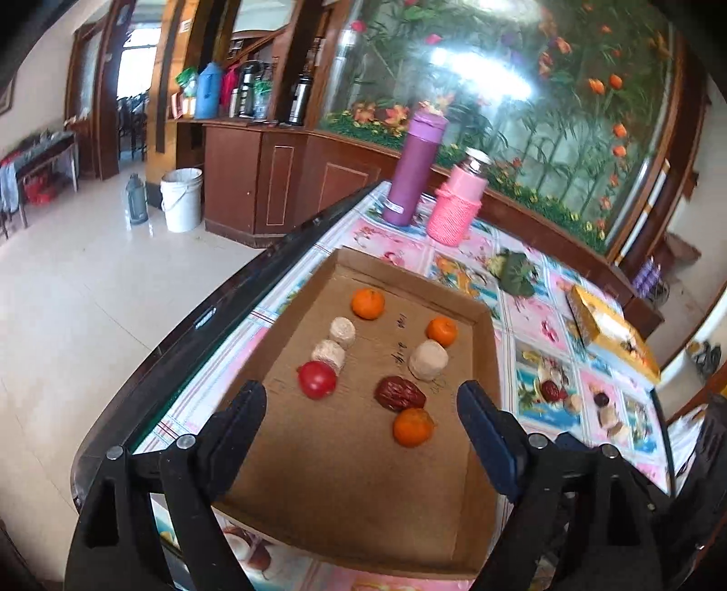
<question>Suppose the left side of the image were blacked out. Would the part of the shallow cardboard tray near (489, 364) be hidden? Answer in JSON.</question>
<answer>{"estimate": "no"}</answer>
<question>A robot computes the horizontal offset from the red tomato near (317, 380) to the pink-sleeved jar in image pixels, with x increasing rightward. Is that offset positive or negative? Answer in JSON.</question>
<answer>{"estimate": "positive"}</answer>
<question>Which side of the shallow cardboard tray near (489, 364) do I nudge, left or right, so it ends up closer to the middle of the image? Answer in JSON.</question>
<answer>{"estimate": "right"}</answer>
